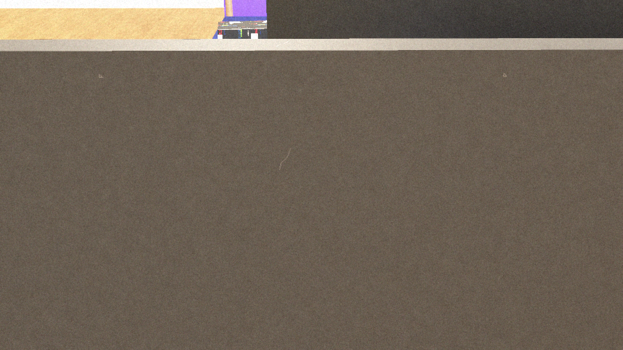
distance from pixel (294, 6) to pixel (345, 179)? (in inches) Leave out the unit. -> 22
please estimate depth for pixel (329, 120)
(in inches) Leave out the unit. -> 11
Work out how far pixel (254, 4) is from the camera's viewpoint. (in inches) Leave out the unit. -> 89
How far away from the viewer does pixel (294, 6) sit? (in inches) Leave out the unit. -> 31
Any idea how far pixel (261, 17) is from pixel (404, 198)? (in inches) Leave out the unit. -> 79
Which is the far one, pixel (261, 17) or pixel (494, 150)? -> pixel (261, 17)
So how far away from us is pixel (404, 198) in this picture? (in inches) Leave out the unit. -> 12
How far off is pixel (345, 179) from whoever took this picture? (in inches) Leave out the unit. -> 11
